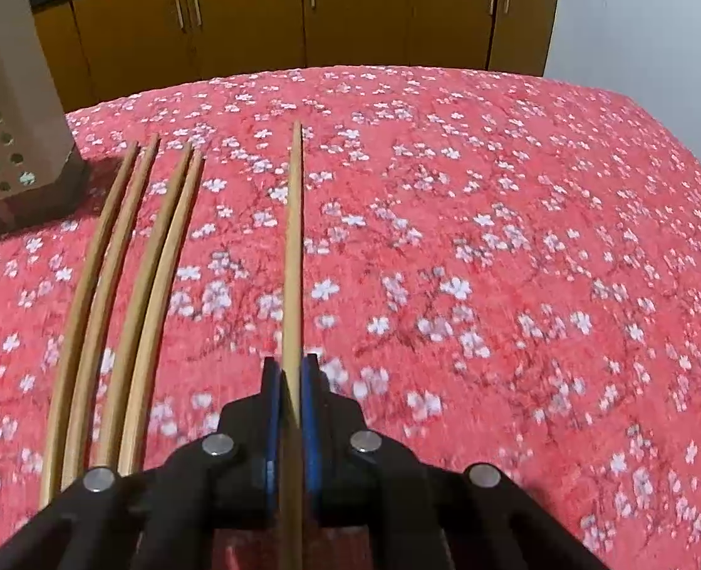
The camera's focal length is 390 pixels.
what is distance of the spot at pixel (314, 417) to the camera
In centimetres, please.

9cm

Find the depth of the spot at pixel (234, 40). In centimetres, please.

107cm

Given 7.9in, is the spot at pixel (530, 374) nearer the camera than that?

Yes

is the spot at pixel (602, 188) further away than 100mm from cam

Yes

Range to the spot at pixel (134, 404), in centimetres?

11cm

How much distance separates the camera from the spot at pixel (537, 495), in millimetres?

106mm

